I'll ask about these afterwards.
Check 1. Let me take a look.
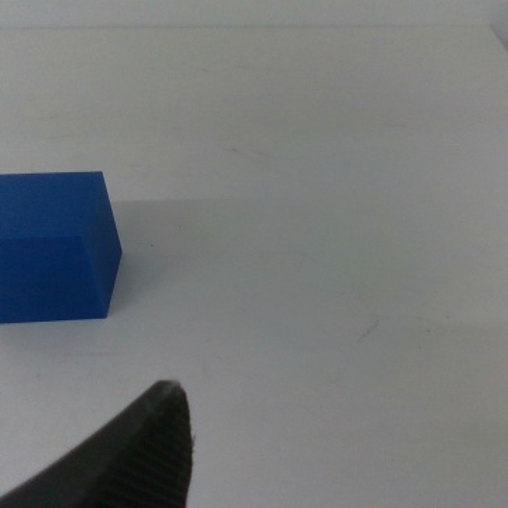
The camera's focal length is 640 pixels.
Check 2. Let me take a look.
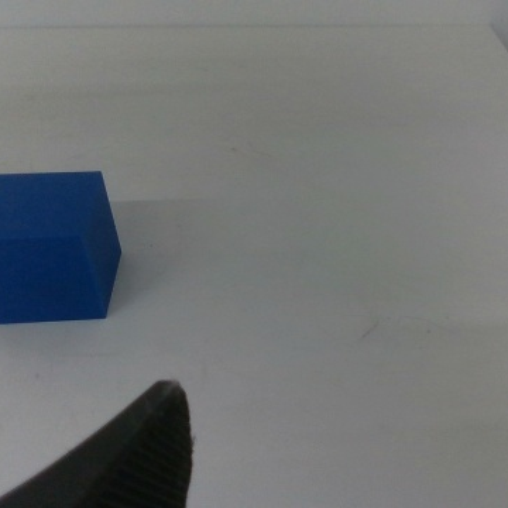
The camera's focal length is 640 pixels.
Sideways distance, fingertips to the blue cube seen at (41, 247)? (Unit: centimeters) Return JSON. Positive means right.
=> {"right_cm": -12.8}
